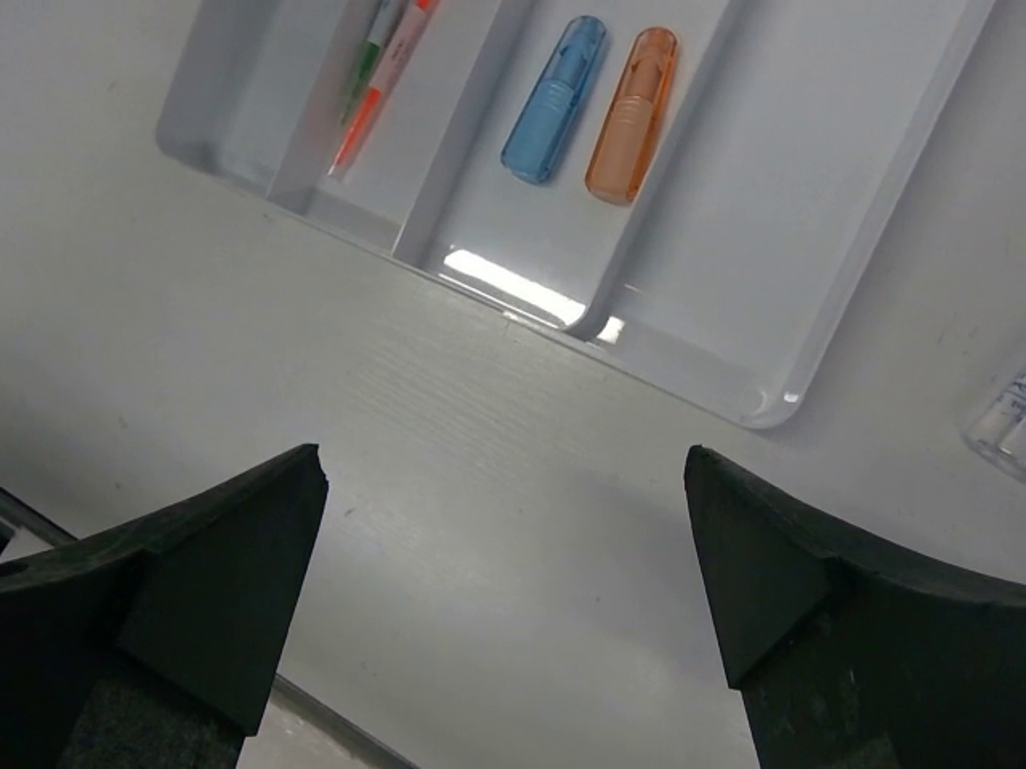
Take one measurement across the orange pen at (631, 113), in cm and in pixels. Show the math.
Real span ≈ 2.5 cm
Endpoints: (611, 106), (660, 123)
Span in the image = √((660 − 611)² + (123 − 106)²) = 52 px
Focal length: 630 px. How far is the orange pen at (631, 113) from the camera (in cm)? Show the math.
Depth = focal length × real span / span in the image = 630 × 2.5 / 52 = 30.3 cm
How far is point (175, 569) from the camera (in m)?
0.09
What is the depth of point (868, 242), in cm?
29.1
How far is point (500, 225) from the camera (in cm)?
33.0
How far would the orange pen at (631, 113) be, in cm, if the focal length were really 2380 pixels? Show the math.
Depth = focal length × real span / span in the image = 2380 × 2.5 / 52 = 114.4 cm
